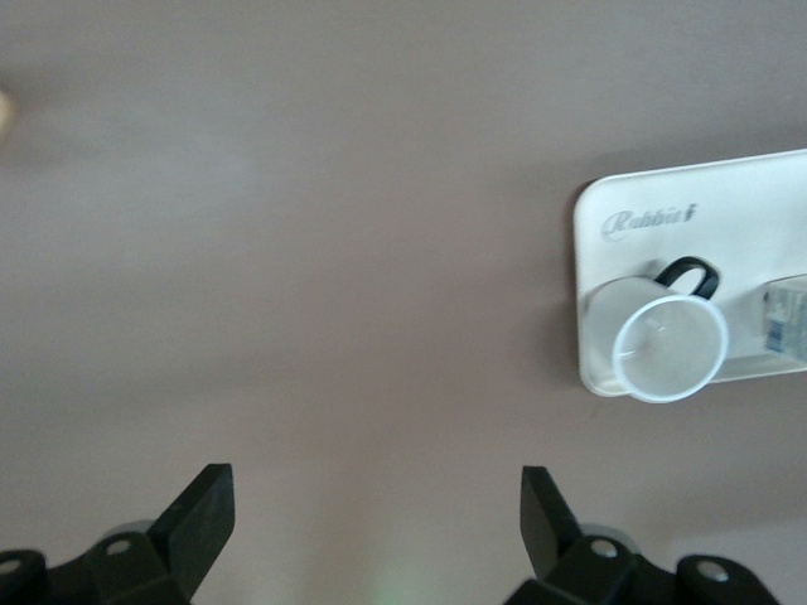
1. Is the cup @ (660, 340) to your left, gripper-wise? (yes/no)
No
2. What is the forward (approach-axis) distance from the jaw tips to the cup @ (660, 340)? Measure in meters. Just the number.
0.327
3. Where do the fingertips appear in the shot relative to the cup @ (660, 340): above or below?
Below
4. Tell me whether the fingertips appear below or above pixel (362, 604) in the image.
Above
